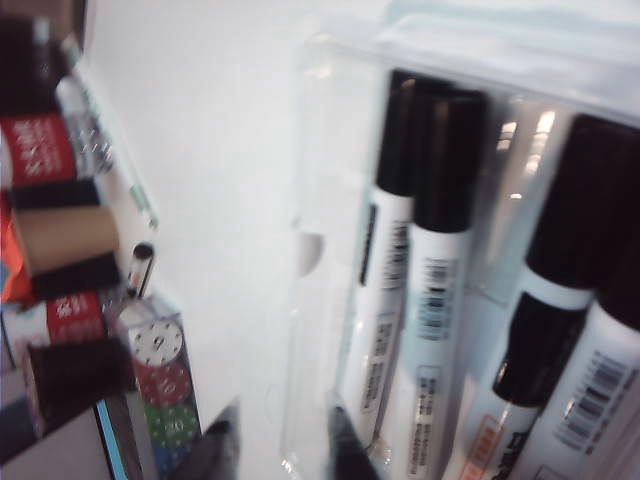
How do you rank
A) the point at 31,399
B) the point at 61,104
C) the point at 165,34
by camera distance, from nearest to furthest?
the point at 165,34
the point at 31,399
the point at 61,104

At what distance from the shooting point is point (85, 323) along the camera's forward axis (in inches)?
18.52

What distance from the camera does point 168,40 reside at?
279mm

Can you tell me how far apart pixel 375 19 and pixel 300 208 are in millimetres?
81

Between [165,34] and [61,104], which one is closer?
[165,34]

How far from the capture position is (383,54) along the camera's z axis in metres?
0.14

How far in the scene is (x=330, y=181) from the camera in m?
0.17

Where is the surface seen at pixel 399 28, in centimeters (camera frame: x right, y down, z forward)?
(2.1, -6.0, 12.9)

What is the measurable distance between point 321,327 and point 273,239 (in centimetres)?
4.9

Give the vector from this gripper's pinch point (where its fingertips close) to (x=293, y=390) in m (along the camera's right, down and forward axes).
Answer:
(-0.007, 0.040, 0.136)

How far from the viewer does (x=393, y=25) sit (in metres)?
0.13

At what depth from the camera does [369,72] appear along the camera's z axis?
143 mm

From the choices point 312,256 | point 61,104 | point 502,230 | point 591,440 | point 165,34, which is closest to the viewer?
point 591,440

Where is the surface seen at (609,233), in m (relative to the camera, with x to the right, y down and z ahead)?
(0.051, -0.001, 0.082)

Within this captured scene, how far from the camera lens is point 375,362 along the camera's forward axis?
0.15 m

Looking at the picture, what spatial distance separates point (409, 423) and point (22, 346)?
0.45 m

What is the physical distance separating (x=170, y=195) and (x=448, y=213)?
0.897 feet

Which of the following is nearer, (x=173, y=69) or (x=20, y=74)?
(x=173, y=69)

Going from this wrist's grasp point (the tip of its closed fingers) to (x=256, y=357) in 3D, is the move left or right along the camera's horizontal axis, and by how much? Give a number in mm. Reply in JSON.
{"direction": "left", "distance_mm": 31}

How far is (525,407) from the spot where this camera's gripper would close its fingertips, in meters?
0.06

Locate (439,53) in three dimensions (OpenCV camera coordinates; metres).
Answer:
(0.030, -0.049, 0.120)

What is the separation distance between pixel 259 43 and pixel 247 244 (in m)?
0.10

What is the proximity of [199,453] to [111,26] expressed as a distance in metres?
0.40

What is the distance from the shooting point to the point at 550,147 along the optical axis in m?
0.10

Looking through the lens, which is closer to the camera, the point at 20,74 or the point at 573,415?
the point at 573,415

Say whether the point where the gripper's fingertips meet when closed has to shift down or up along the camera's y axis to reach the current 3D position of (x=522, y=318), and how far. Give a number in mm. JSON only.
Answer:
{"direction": "up", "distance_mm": 20}

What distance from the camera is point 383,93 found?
0.14 metres
